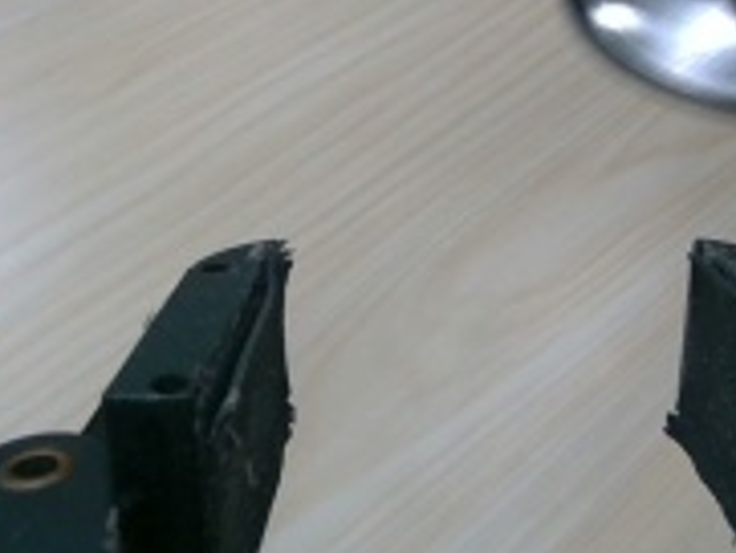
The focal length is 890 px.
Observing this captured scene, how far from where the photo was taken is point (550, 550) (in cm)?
20.3

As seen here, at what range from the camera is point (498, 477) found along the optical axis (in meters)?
0.21

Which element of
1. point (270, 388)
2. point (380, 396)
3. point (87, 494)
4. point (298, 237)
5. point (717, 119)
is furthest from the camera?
point (717, 119)

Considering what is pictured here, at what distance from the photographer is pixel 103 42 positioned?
340 mm

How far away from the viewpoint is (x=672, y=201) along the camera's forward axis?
0.27 metres

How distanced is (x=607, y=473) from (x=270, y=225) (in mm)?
124

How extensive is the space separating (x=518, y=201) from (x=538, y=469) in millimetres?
91

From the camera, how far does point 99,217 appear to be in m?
0.28

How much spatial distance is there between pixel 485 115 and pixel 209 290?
224mm

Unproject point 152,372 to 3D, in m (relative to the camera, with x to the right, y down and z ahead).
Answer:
(-0.018, 0.008, 0.075)

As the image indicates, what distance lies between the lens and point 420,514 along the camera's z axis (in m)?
0.21

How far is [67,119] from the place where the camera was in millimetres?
312

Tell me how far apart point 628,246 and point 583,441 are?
68 mm

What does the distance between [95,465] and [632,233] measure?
0.716 ft

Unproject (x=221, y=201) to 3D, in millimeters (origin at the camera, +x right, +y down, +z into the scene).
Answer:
(-46, -24, 282)

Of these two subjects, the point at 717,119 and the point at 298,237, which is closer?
the point at 298,237

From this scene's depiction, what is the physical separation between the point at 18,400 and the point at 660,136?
0.21 meters

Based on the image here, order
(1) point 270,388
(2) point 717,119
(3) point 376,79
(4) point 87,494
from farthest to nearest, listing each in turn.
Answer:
1. (3) point 376,79
2. (2) point 717,119
3. (1) point 270,388
4. (4) point 87,494

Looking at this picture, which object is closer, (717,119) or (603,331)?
(603,331)

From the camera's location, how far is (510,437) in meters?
0.22

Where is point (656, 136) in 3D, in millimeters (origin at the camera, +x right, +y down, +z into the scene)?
(96, -47, 288)

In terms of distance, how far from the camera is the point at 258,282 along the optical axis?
0.306 ft

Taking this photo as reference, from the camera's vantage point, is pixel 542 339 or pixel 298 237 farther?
pixel 298 237
